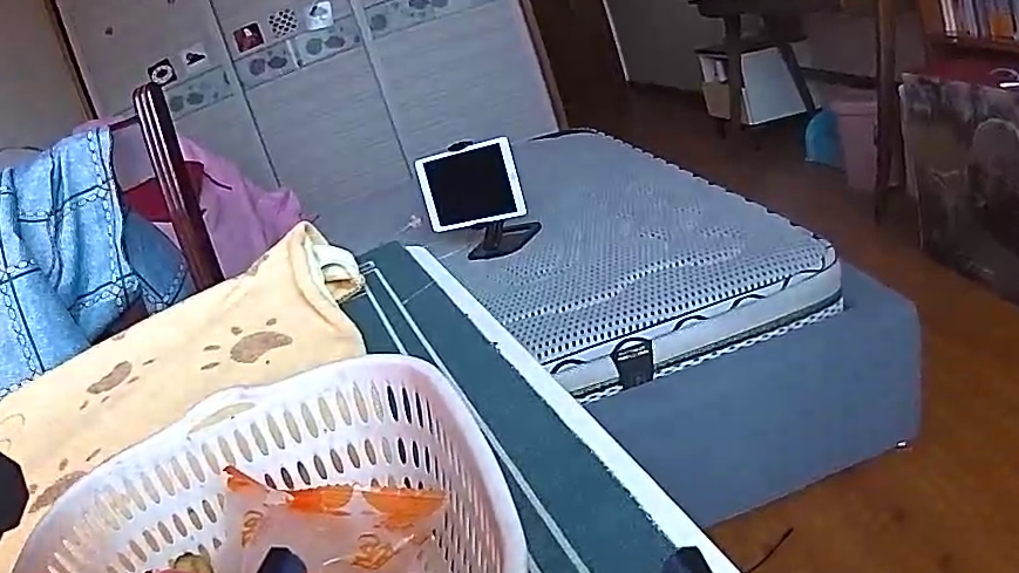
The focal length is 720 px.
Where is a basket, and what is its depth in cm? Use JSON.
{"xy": [369, 411], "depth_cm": 26.2}
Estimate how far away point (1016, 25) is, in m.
1.360
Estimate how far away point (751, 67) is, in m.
2.865
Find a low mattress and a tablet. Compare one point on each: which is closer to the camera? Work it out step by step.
Low mattress: at (639, 259), depth: about 126.6 cm
Tablet: at (475, 186), depth: about 148.7 cm
Compare the depths: 126.6 < 148.7
Answer: low mattress
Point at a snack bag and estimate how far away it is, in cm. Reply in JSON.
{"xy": [358, 523], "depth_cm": 21.3}
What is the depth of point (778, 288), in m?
1.078
